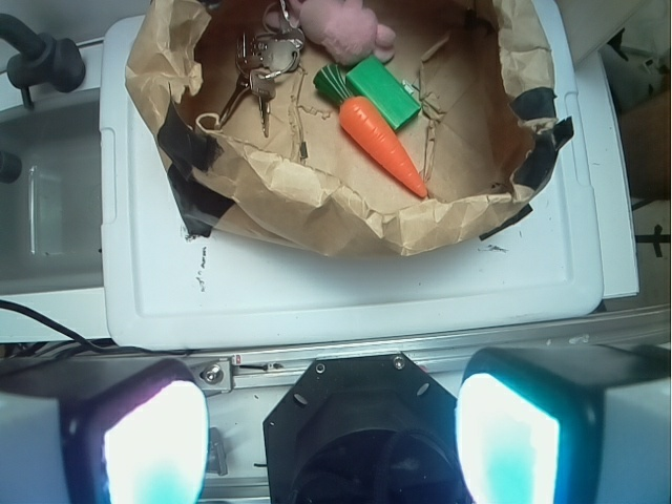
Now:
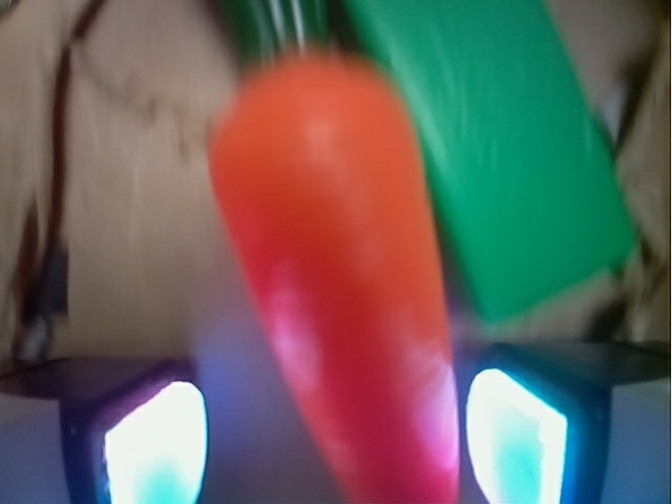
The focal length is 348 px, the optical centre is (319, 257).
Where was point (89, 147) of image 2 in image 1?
[305, 123]
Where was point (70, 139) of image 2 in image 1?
[300, 123]
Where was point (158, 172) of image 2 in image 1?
[321, 124]
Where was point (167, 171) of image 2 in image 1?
[322, 123]
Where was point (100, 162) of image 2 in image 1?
[308, 125]
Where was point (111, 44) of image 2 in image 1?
[303, 101]
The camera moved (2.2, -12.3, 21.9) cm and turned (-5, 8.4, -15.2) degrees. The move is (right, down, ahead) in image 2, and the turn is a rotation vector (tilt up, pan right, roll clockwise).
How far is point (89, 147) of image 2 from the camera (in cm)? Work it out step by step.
In image 1: (305, 123)
Lens distortion: too large to triangulate
Estimated depth ≈ 6.1 cm
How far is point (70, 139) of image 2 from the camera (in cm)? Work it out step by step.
In image 1: (300, 123)
Lens distortion: too large to triangulate
Estimated depth ≈ 6.1 cm
